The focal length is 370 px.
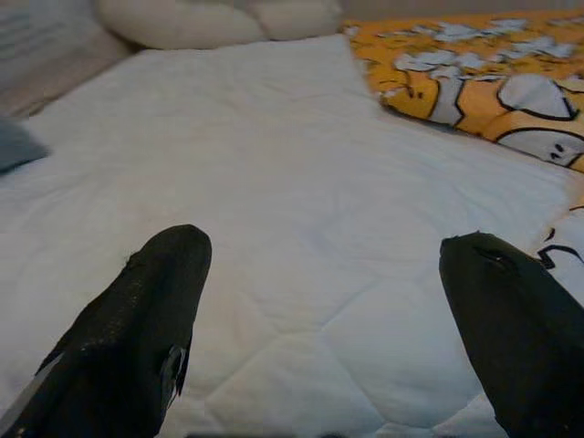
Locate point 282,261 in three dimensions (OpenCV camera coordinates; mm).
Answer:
(-14, 43, 397)

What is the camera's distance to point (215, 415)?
308 mm

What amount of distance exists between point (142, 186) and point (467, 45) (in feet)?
2.887

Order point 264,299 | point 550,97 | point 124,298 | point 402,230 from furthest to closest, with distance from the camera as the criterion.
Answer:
point 550,97, point 402,230, point 264,299, point 124,298

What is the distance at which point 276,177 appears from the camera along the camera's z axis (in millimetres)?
530

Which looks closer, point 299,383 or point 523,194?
point 299,383

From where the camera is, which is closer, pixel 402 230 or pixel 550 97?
pixel 402 230

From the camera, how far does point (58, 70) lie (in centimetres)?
95.0

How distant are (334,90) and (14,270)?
0.640 meters

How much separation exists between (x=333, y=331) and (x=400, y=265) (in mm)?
102

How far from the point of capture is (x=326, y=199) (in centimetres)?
48.1

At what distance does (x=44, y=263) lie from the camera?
414mm

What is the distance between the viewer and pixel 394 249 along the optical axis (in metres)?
0.400

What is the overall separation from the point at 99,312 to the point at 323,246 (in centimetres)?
35.4

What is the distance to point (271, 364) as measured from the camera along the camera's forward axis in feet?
1.039

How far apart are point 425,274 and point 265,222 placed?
0.189 metres

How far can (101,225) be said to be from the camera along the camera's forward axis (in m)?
0.462

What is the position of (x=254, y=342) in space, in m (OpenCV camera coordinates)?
(-0.036, 0.107, 0.329)

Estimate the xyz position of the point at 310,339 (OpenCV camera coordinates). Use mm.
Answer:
(13, 104, 328)

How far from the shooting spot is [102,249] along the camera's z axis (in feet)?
1.401

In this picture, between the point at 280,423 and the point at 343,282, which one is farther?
the point at 343,282

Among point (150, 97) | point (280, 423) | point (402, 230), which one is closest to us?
point (280, 423)

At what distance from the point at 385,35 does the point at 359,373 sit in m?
1.059
